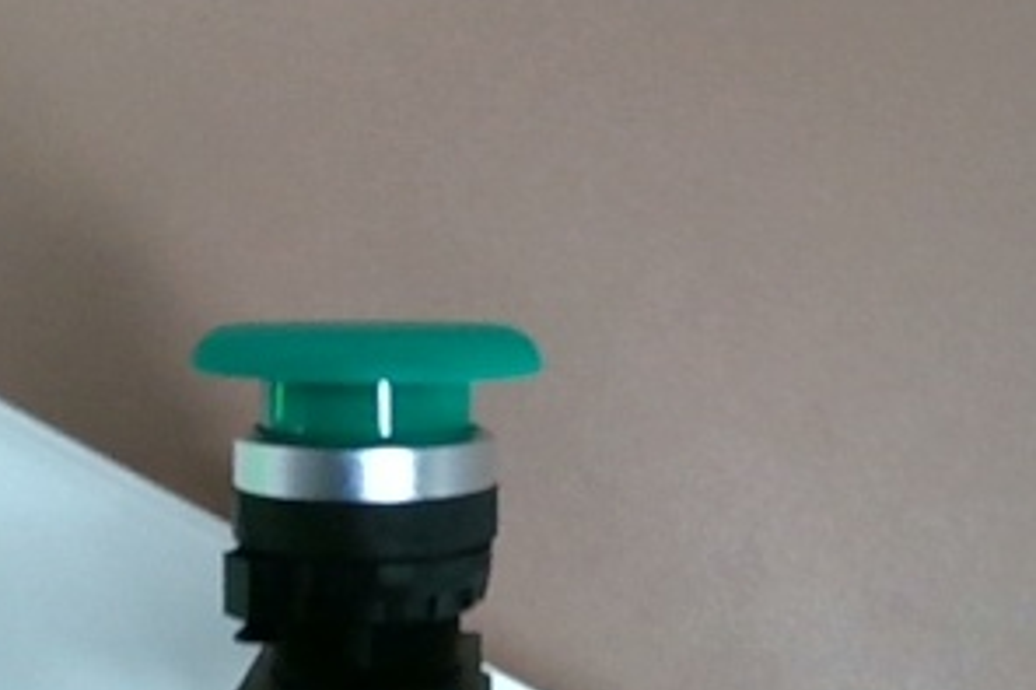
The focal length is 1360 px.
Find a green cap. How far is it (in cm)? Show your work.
Position in the image: (341, 383)
Edges: (367, 323), (367, 443)
Size in pixels = 443 − 323 = 120 px
Real size ≈ 1.2 cm
Depth = focal length × real size ÷ size in pixels = 1360 × 1.2 ÷ 120 = 13.6 cm
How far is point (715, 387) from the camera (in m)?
0.340
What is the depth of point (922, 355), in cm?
34.0
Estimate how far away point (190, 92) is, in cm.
35.5
